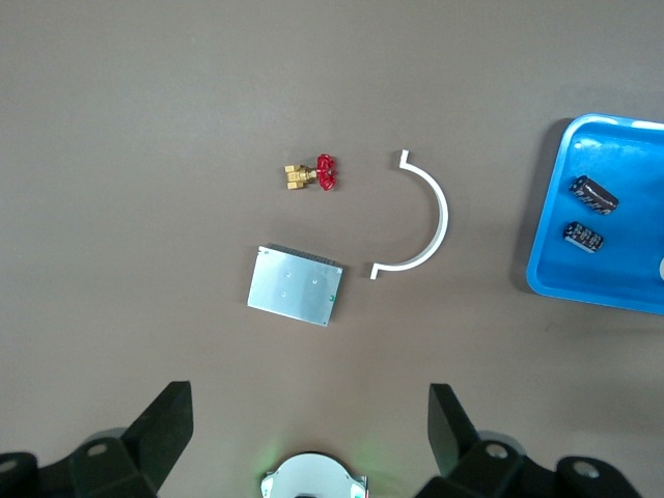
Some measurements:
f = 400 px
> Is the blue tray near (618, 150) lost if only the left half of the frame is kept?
Yes.
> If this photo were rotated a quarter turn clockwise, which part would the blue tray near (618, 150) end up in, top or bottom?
Bottom.
